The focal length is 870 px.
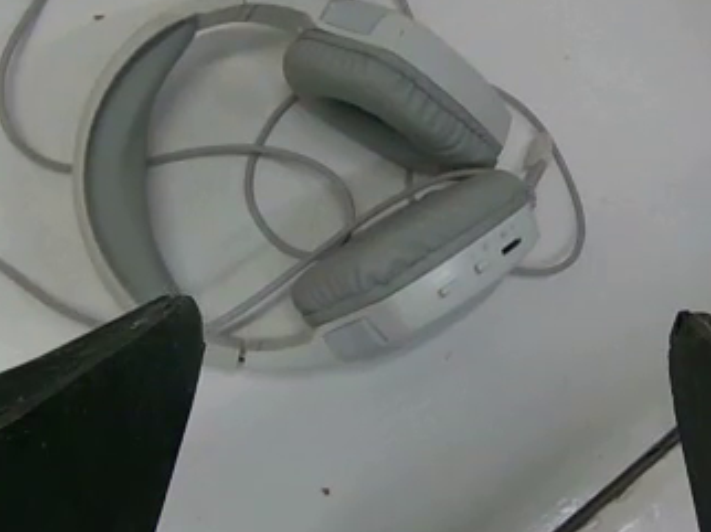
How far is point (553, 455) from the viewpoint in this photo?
0.470 meters

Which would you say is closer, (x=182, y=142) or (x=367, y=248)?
(x=367, y=248)

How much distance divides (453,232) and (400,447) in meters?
0.130

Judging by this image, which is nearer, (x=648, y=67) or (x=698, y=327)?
(x=698, y=327)

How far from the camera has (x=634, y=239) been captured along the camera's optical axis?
20.44 inches

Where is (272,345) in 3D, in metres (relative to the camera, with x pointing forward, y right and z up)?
(0.438, -0.039, -0.039)

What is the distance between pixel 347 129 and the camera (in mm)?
476

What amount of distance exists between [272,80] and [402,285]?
0.163 metres

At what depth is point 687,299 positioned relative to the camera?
520 mm

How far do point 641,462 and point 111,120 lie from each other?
13.20 inches

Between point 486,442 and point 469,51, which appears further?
point 469,51

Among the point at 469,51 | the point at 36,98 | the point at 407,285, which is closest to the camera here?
the point at 407,285

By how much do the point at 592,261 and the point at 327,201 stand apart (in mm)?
164

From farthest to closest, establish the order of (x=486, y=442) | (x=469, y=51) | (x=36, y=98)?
(x=469, y=51), (x=486, y=442), (x=36, y=98)

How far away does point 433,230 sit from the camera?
37.2cm

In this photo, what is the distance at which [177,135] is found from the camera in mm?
447

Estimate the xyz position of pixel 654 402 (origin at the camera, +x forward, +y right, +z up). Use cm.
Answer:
(49.6, 17.6, -8.1)

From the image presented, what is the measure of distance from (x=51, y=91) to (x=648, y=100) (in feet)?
1.166

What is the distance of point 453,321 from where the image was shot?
0.470 metres

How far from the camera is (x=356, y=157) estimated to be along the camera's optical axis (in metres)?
0.475

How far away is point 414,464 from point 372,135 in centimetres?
17.7

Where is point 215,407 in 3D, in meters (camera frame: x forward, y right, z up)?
(0.424, -0.065, -0.066)

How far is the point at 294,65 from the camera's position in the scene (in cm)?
41.2
